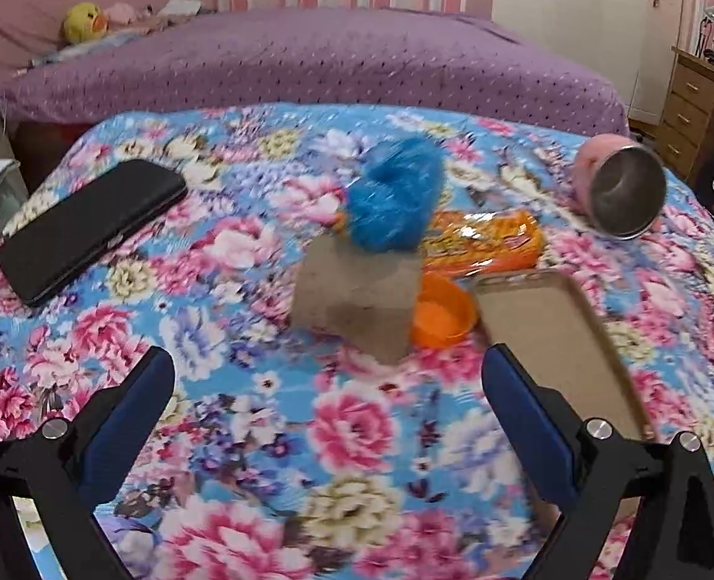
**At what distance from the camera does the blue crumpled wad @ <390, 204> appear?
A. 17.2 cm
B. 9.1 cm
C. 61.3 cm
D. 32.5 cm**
A. 17.2 cm

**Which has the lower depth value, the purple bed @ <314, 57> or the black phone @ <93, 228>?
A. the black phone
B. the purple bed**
A. the black phone

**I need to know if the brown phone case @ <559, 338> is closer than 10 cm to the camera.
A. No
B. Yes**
A. No

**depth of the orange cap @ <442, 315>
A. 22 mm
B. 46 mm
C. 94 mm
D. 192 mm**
D. 192 mm

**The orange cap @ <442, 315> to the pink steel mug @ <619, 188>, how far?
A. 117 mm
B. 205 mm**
B. 205 mm

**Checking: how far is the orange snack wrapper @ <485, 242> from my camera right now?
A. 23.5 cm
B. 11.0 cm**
A. 23.5 cm

